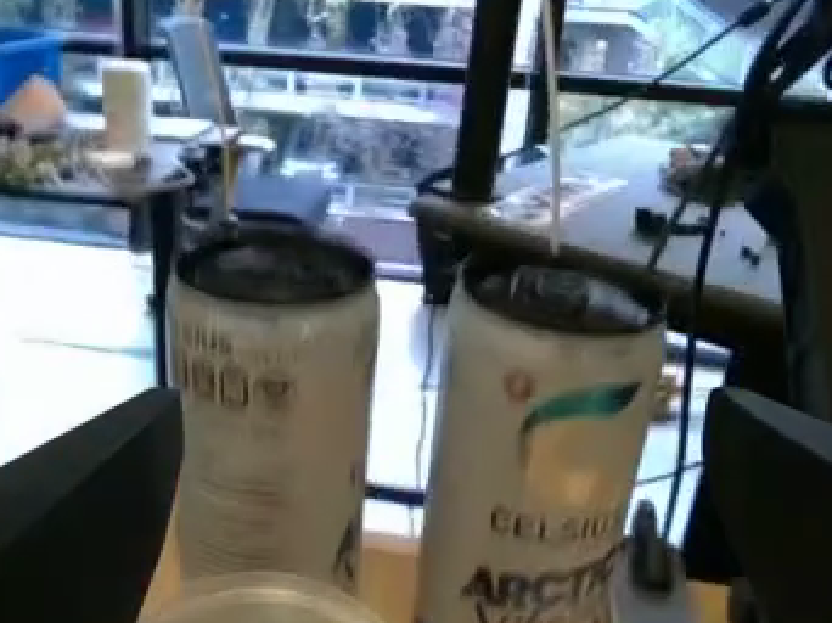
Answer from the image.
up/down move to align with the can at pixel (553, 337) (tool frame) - 2.1 cm down
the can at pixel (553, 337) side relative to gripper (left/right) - right
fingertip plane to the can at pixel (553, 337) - 7.7 cm
